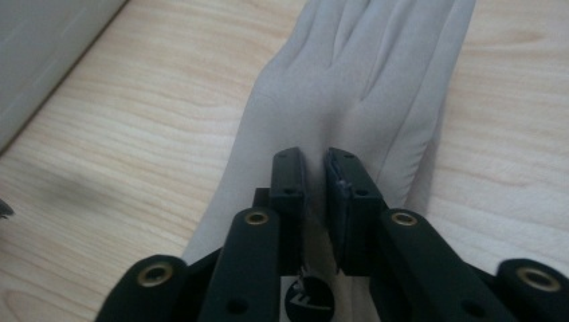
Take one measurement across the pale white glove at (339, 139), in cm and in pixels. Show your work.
Actual size ~ 6.8 cm
Endpoints: (245, 110), (418, 164)
Apparent size = sqrt((418 - 245)**2 + (164 - 110)**2) = 181 px
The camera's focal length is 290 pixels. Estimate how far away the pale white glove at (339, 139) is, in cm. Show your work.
Depth = focal length * actual size / apparent size = 290 * 6.8 / 181 = 10.9 cm
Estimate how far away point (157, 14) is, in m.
0.23
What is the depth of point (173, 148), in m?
0.16
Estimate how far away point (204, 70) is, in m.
0.19
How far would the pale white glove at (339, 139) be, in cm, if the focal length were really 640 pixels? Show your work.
Depth = focal length * actual size / apparent size = 640 * 6.8 / 181 = 24.0 cm
